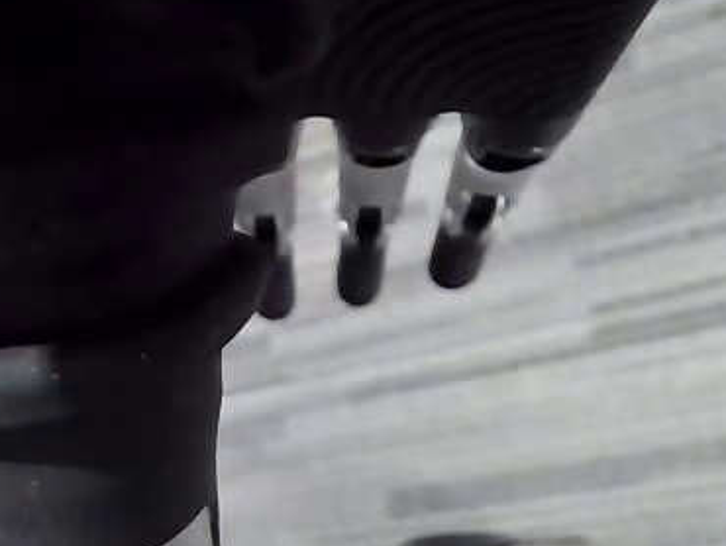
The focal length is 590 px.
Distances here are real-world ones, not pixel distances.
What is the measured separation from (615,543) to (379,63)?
1.933ft

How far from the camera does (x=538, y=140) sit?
103 mm

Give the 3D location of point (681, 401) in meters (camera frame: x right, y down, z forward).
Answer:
(0.300, 0.123, 0.577)

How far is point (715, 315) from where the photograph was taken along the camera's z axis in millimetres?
602

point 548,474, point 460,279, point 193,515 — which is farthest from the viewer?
point 548,474

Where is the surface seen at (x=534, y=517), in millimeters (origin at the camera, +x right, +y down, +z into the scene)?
(168, 238, 566)

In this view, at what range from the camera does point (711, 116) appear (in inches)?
27.04

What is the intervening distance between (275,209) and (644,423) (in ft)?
1.814

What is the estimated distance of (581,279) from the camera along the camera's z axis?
2.121 ft

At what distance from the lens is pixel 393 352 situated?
2.196 feet

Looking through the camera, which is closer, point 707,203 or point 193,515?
point 193,515

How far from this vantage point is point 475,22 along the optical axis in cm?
7.0

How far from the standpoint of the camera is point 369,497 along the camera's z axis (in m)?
0.614

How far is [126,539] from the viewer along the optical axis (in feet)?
0.181

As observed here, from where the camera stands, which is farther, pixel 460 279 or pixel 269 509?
pixel 269 509

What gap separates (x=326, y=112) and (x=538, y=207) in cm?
64.1

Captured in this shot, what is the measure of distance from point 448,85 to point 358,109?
12mm

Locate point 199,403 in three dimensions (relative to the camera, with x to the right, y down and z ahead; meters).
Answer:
(-0.017, 0.013, 0.059)

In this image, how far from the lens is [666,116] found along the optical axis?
2.284ft

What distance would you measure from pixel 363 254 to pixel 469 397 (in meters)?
0.492

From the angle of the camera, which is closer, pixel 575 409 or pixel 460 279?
pixel 460 279

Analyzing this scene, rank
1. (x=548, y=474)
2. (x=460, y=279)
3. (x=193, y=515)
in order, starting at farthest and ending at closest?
(x=548, y=474)
(x=460, y=279)
(x=193, y=515)

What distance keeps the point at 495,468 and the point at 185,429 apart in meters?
0.587
